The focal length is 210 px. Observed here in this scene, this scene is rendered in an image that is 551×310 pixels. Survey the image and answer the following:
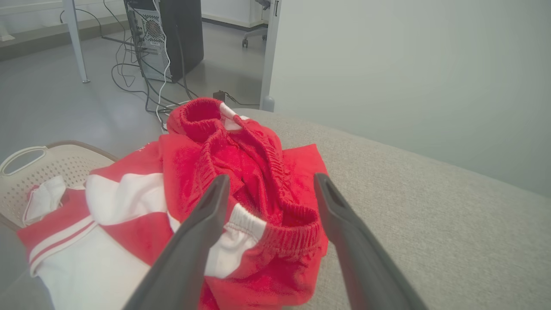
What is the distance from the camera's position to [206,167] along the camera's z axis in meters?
0.14

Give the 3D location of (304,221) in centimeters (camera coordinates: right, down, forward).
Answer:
(2.0, 4.8, 14.2)

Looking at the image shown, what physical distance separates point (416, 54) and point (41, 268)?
67.3 cm

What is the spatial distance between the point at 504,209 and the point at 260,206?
34.2 centimetres

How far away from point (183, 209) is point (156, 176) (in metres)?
0.04

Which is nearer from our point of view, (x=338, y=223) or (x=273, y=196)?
(x=338, y=223)

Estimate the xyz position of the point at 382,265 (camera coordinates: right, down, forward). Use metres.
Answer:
(0.031, 0.033, 0.060)

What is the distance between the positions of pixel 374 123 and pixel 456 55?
23.5cm

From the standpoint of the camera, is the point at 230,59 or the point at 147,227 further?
the point at 230,59

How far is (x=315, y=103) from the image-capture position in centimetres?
64.2

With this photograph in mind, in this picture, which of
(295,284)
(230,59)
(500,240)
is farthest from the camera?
(230,59)

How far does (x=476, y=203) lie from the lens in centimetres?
27.0

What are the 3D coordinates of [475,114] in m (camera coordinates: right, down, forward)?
(0.486, -0.086, 0.494)

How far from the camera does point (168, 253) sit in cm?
6.4

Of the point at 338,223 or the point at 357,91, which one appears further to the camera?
the point at 357,91

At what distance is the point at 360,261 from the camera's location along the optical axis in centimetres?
6.3

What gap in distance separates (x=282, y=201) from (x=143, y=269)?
0.12m

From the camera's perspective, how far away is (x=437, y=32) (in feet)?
1.42

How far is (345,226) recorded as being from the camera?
0.245 feet

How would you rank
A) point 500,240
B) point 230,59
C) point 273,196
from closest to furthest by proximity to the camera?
point 273,196 < point 500,240 < point 230,59

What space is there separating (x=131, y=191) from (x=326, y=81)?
548 mm

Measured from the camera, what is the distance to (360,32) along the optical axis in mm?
484

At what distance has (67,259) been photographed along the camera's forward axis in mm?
154
